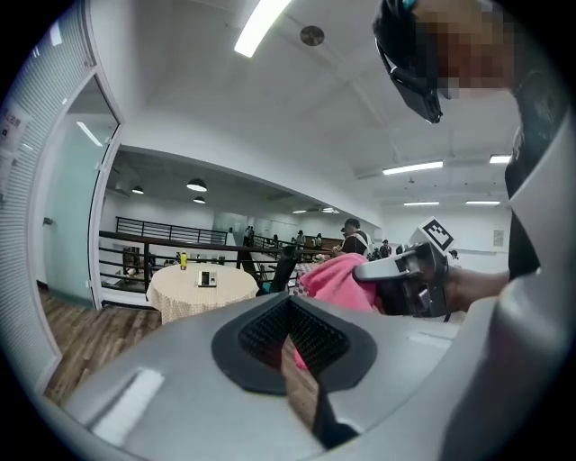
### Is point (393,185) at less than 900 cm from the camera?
yes

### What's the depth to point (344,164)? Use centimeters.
426.3 cm

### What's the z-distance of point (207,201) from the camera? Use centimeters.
677.5 cm

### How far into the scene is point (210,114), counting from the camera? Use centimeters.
186.8 cm

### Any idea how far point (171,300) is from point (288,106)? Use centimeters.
391.4 cm

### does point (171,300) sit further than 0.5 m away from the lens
yes

